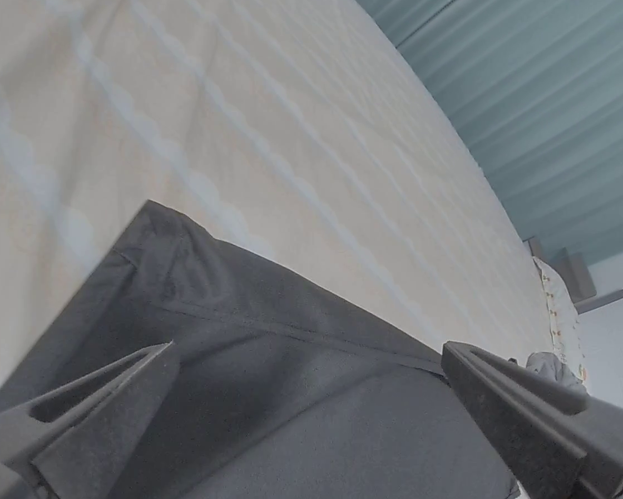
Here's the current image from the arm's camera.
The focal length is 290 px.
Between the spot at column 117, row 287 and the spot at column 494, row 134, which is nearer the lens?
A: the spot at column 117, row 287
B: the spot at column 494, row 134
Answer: A: the spot at column 117, row 287
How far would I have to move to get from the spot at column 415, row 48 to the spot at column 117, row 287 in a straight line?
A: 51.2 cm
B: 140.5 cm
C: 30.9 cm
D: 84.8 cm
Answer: B: 140.5 cm
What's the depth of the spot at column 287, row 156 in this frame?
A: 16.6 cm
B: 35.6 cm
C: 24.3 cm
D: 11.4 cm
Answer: C: 24.3 cm
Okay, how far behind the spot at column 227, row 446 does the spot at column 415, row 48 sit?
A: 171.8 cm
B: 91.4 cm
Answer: B: 91.4 cm
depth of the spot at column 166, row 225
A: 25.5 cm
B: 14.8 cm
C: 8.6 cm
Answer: B: 14.8 cm
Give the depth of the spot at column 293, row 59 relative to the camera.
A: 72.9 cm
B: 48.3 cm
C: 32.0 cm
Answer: C: 32.0 cm
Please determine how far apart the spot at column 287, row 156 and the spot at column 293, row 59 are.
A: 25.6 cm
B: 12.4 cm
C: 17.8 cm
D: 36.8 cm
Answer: C: 17.8 cm
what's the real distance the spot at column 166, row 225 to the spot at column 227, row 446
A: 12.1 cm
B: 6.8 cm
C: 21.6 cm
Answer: A: 12.1 cm
